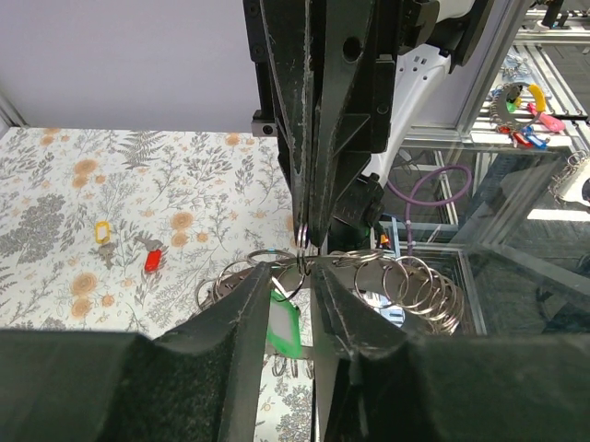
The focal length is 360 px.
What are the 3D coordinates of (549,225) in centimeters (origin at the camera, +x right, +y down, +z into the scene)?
(44.7, -0.1, 62.7)

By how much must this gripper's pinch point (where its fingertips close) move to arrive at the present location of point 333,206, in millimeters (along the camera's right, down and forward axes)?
(20, -27, 14)

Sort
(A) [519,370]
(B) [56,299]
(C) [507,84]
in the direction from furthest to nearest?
(C) [507,84]
(B) [56,299]
(A) [519,370]

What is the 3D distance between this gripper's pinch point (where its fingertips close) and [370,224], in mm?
365

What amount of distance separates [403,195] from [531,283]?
27.6 cm

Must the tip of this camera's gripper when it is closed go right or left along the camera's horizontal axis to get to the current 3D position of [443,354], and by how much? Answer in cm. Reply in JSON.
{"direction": "right", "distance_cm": 1.7}

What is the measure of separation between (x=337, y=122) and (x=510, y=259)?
0.678 m

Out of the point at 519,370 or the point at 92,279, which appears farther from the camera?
the point at 92,279

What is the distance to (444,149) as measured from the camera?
0.754 meters

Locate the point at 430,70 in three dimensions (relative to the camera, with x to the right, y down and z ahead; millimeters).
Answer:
(172, -201, 461)

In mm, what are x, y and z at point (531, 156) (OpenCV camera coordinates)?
(483, -144, 732)

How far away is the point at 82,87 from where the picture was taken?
76.8 centimetres

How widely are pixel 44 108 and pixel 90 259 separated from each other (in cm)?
46.4

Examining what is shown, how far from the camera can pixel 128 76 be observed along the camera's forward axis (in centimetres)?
74.1

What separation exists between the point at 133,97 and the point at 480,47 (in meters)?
0.706

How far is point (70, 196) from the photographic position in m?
0.673

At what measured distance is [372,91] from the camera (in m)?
0.176

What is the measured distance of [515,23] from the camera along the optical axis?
1.965 feet

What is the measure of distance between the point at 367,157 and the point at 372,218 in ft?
0.998

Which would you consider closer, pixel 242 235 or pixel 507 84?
pixel 242 235

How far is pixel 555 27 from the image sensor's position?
1.029 meters

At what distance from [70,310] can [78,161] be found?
13.55 inches

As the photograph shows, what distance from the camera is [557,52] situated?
3.212 feet

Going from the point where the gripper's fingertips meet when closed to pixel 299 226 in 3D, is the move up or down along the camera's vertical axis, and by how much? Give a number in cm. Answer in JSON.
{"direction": "up", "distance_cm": 1.8}

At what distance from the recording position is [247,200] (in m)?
0.662

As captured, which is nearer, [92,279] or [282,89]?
[282,89]

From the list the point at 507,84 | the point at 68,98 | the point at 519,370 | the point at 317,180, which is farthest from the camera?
the point at 507,84
